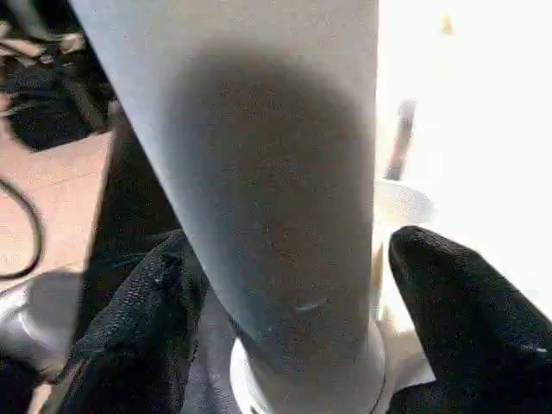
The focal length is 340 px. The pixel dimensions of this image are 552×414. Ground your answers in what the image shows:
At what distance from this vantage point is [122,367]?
6.0 centimetres

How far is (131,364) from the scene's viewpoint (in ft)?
0.200

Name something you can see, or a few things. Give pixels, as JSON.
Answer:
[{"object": "leg", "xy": [276, 172]}]
